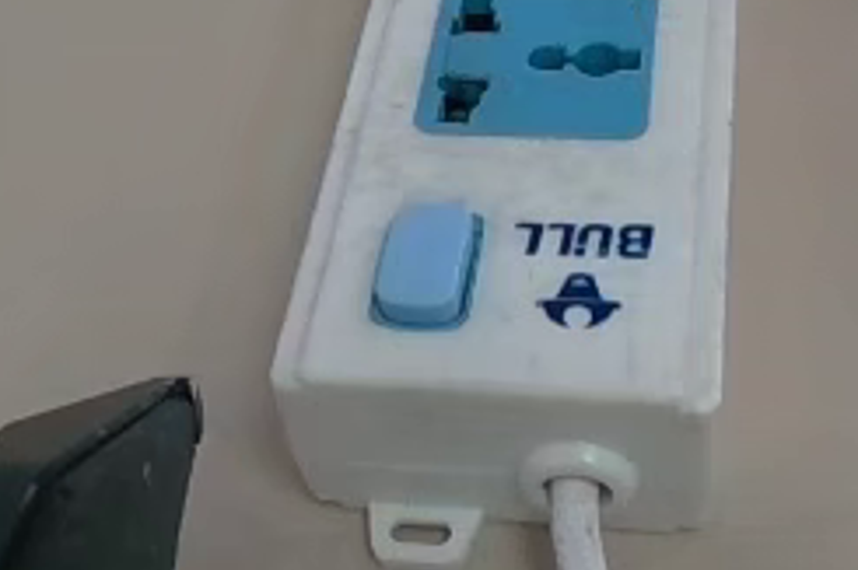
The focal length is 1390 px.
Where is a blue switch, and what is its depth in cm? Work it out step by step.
Location: (425, 271)
Edges: (378, 257), (475, 273)
Span in the image = √((475 − 378)² + (273 − 257)²) = 98 px
Actual span ≈ 1.2 cm
Depth = focal length × actual span / span in the image = 1390 × 1.2 / 98 = 17.0 cm
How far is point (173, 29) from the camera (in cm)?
26.4
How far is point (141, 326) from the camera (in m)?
0.224
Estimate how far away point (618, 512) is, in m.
0.186
